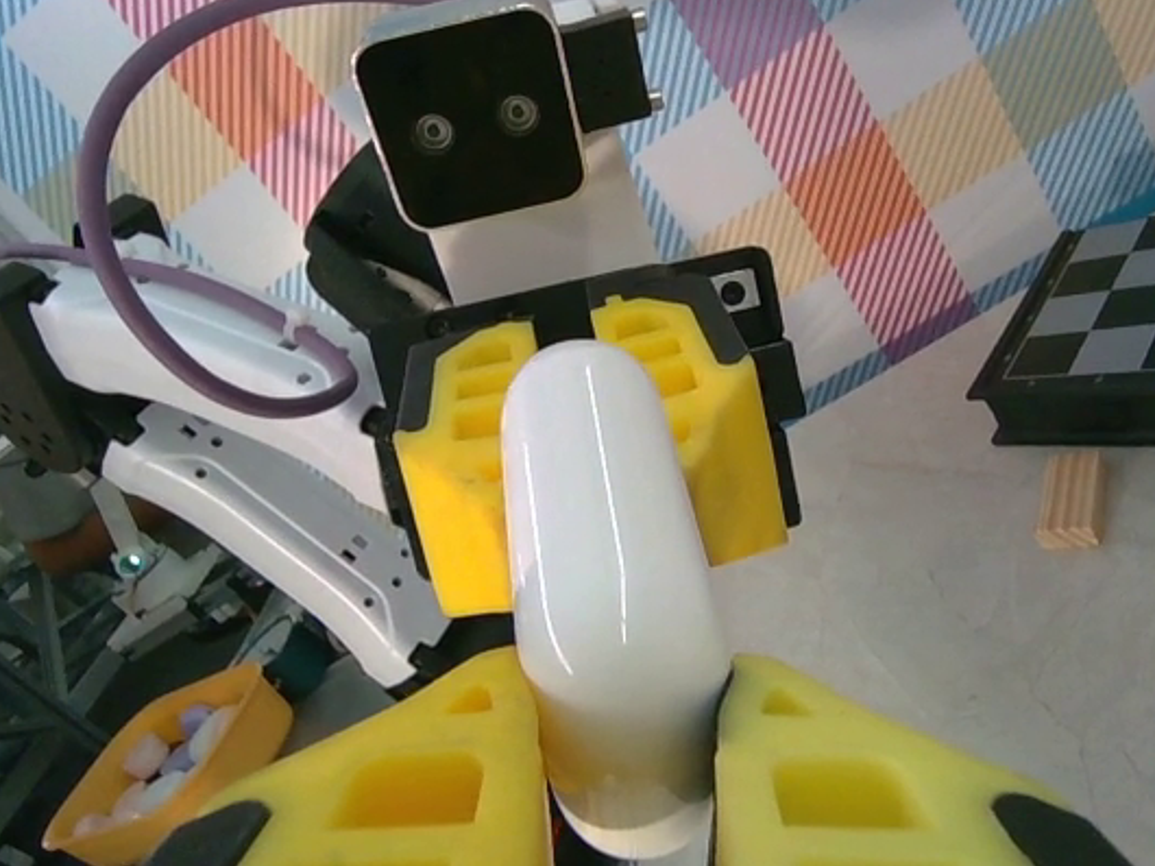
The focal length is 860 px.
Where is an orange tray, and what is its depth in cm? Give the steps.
Location: (256, 736)
Endpoints: (56, 849), (269, 687)
Size in pixels = sqrt((269 - 56)**2 + (849 - 687)**2) = 268 px
Actual size ~ 24.0 cm
Depth = focal length * actual size / size in pixels = 860 * 24.0 / 268 = 77.0 cm
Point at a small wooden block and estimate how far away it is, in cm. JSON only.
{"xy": [1073, 489], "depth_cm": 46.7}
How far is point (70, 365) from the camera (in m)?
0.360
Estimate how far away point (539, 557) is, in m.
0.087
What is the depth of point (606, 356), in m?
0.106
